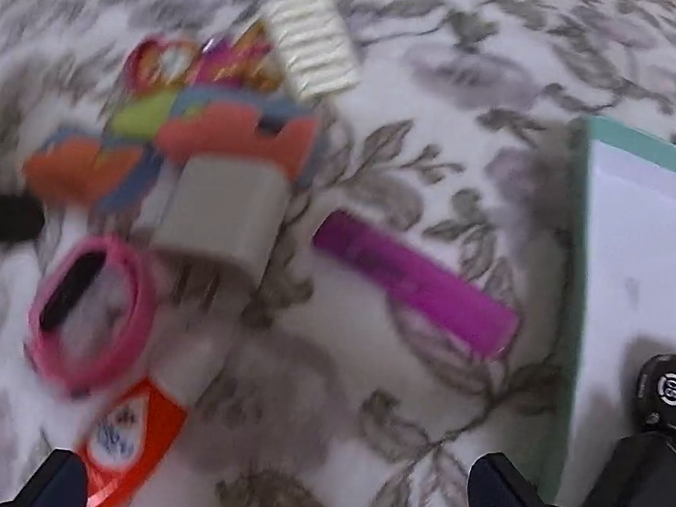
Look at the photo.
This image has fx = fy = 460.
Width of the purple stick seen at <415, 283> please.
2 cm
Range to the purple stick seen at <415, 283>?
16 cm
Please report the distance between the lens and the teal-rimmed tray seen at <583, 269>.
13 cm
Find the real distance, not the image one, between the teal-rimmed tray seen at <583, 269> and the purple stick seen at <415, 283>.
6 cm
